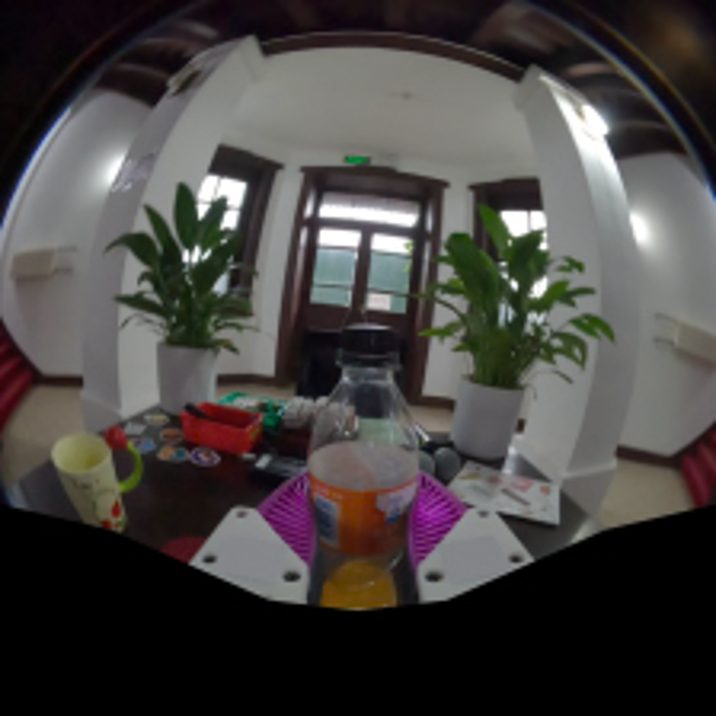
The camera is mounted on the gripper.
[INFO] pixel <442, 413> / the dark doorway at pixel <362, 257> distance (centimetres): 225.1
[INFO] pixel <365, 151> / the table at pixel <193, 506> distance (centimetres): 399.8
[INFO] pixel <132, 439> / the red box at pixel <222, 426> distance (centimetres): 19.5
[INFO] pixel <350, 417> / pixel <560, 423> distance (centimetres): 131.6
